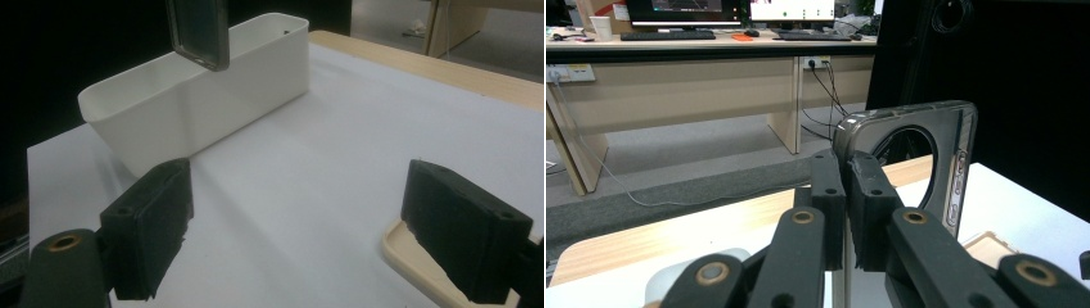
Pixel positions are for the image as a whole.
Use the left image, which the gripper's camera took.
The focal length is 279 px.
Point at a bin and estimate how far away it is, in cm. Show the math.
Position in the image: (193, 109)
Opposite edges: (100, 136), (308, 51)
Span in pixels = sqrt((308 - 100)^2 + (136 - 51)^2) = 225 px
Physical span: about 25.7 cm
Distance from the camera = focal length * physical span / span in pixels = 279 * 25.7 / 225 = 31.9 cm
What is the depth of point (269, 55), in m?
0.326
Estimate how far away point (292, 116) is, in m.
0.365
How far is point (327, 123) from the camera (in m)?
0.341
